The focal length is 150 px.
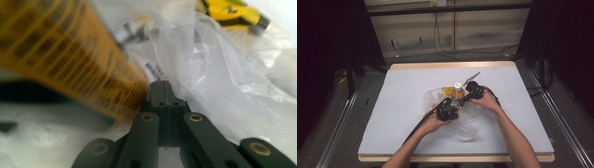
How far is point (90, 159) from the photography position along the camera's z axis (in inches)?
1.93

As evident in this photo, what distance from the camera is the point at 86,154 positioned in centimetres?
5.1

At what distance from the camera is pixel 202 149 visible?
0.054m

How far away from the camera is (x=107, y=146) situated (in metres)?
0.054
